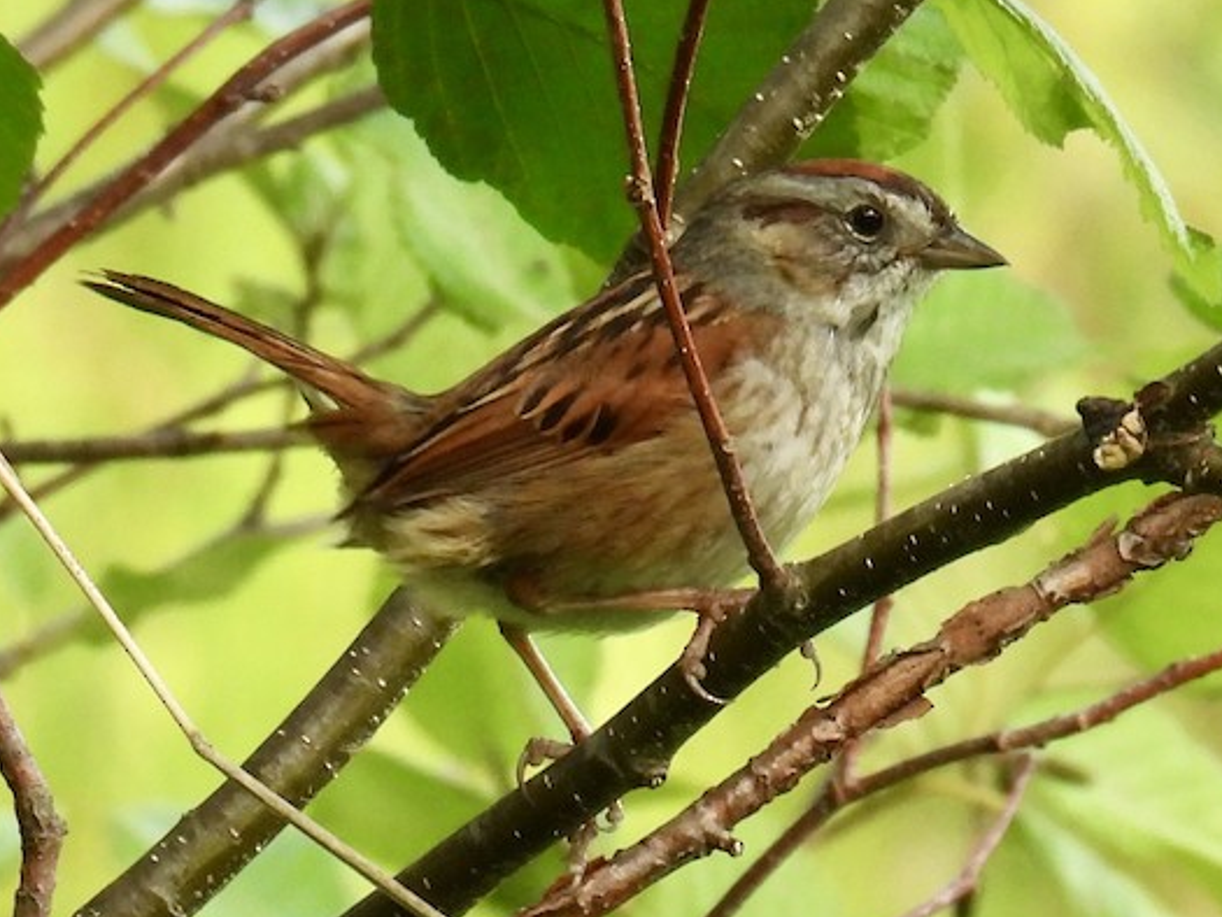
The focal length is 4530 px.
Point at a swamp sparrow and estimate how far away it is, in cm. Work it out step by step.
Pixel: (622, 415)
Endpoints: (345, 515), (999, 264)
Apparent size = sqrt((999 - 345)**2 + (515 - 264)**2) = 701 px
Actual size ~ 8.8 cm
Distance from the camera = focal length * actual size / apparent size = 4530 * 8.8 / 701 = 56.9 cm
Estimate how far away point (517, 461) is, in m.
0.561
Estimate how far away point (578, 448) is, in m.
0.566
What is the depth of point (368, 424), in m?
0.576
